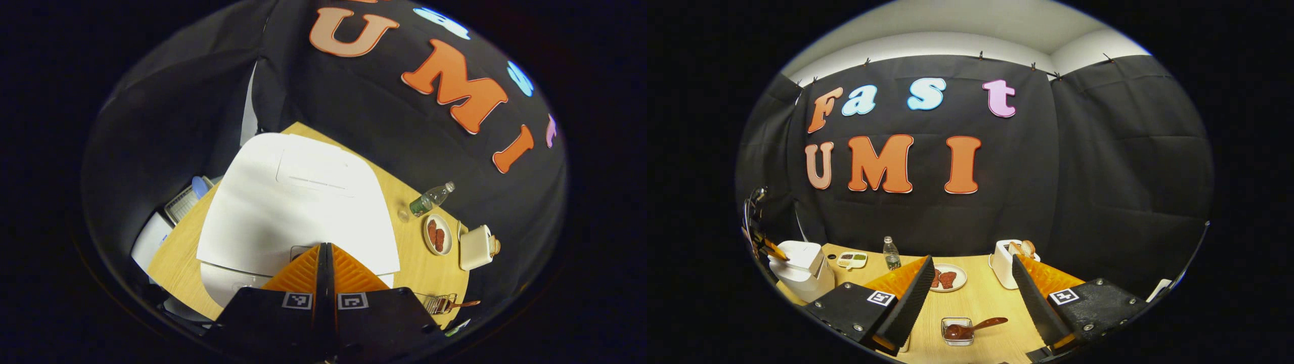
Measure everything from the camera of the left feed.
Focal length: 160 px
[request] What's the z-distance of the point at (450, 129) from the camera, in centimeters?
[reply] 40.7 centimeters
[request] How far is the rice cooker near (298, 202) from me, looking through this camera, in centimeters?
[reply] 20.3 centimeters
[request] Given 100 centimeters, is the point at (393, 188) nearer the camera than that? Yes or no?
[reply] Yes
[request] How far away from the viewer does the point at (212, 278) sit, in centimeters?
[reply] 10.6 centimeters
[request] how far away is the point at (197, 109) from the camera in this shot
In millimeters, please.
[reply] 440 millimeters
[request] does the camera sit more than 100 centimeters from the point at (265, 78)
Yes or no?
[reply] No
